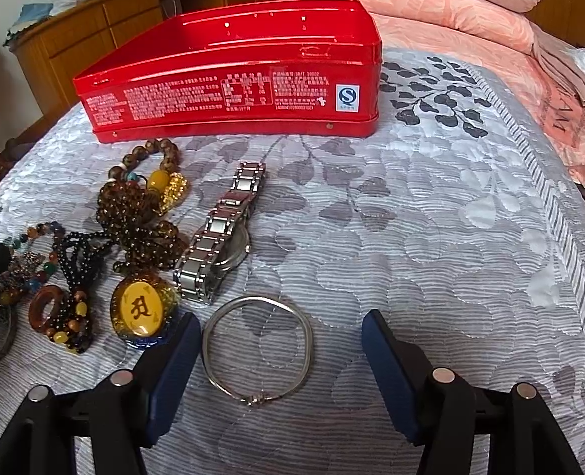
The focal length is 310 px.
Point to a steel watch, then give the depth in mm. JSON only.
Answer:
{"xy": [221, 231], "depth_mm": 144}

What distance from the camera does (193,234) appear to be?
142 millimetres

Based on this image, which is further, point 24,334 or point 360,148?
point 360,148

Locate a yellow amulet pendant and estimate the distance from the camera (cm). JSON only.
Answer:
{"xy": [141, 309], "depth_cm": 12.2}

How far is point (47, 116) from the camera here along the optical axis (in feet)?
4.144

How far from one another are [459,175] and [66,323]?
0.774ft

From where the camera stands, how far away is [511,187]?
0.165m

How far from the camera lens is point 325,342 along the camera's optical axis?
11.7 cm

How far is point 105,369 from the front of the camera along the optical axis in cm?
11.0

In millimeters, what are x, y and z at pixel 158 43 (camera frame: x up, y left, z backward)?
(235, 159, -290)

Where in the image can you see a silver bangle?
[259, 349]

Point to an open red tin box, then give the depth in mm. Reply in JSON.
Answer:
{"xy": [231, 82], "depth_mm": 179}

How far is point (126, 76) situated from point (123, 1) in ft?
5.327

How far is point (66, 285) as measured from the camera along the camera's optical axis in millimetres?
139

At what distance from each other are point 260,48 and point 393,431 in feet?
0.669

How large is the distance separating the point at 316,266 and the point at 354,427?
0.073 metres

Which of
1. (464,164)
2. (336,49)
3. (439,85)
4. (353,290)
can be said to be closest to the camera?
(353,290)

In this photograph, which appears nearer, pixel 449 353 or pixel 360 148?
pixel 449 353

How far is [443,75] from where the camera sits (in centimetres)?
28.1

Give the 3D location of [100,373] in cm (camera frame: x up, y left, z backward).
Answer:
(-6.2, 8.6, -10.8)

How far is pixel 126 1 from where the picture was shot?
1079 mm

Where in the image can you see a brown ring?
(46, 306)
